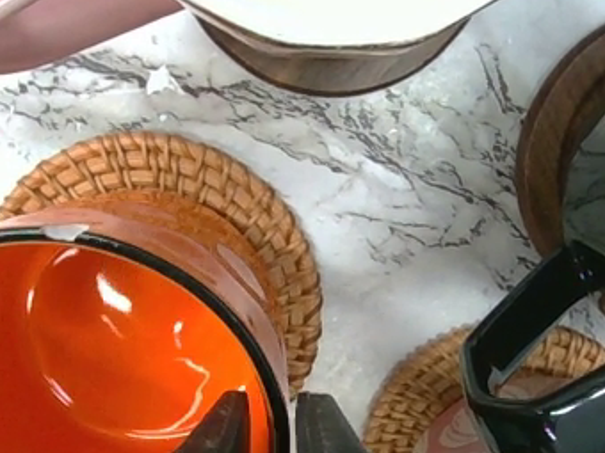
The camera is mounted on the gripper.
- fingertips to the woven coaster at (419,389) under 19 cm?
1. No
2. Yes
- 2. Yes
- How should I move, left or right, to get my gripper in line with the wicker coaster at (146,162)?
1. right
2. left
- 2. left
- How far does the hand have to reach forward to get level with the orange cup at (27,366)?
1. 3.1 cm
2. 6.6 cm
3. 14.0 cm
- 1. 3.1 cm
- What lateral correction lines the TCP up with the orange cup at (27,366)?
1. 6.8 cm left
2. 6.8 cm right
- 1. 6.8 cm left
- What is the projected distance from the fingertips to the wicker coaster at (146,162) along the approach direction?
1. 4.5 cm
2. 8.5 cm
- 2. 8.5 cm
